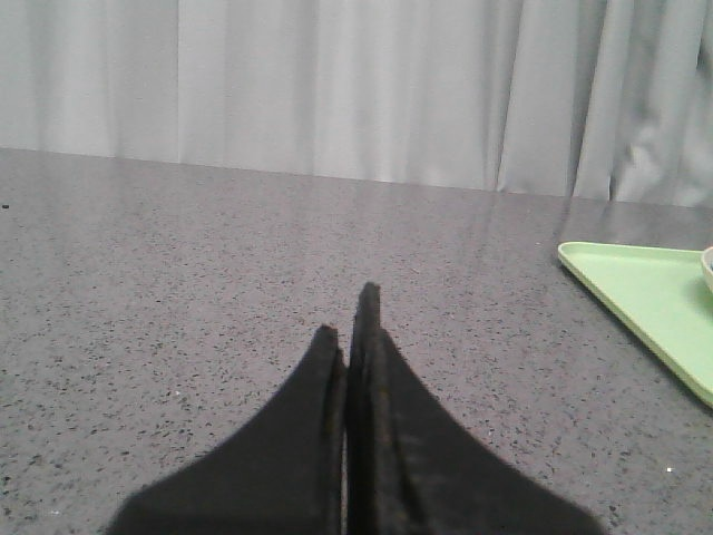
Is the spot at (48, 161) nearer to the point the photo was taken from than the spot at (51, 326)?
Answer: no
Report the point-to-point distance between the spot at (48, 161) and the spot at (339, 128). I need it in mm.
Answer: approx 380 millimeters
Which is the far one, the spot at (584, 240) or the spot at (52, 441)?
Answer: The farther one is the spot at (584, 240).
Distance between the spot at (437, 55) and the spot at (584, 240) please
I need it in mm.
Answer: My estimate is 315 millimeters.
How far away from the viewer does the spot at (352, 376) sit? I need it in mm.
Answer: Roughly 118 millimeters from the viewpoint.
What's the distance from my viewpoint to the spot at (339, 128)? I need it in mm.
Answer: It's roughly 755 millimeters from the lens.
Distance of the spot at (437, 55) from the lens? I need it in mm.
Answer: Approximately 728 millimeters.
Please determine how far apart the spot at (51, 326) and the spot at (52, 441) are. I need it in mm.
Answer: Straight line: 108 millimeters.
